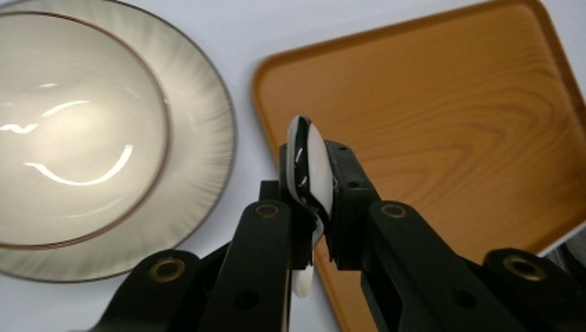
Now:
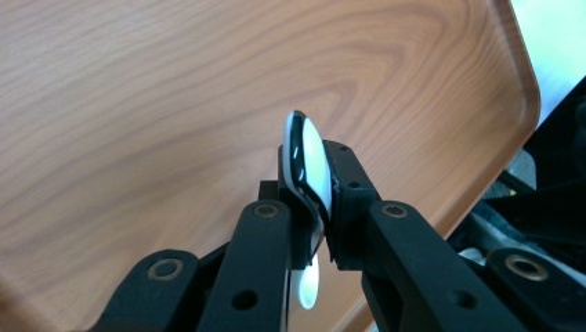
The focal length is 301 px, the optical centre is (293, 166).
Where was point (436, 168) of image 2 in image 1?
[521, 213]
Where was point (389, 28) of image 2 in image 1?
[496, 117]
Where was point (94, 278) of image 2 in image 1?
hidden
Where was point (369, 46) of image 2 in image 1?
[483, 126]
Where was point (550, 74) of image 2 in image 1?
out of view
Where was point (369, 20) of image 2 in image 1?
[484, 111]
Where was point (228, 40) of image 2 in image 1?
[408, 112]
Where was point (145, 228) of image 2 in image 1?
hidden
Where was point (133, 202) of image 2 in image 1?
hidden
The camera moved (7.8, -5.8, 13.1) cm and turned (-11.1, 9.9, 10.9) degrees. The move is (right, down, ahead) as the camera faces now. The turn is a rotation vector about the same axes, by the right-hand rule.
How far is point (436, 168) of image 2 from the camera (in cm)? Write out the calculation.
In image 1: (521, 213)
Lens distortion: small
Without the rotation = (521, 213) rotated by (11.1, -9.9, -10.9) degrees = (447, 118)
Shift in y = 118 − 168 = -50 px
Pixels from centre = 118 − 166 = -48 px
Depth = (focal length × move down − pixels from centre × move ahead) ÷ shift = (301 × (-5.8) − (-48) × 13.1) ÷ (-50) = (-1745.8 − (-628.8)) ÷ (-50) = -1117 ÷ (-50) = 22.3 cm
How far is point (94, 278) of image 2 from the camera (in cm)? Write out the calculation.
In image 1: hidden, so can't triangulate
Depth by eye ≈ 12.9 cm
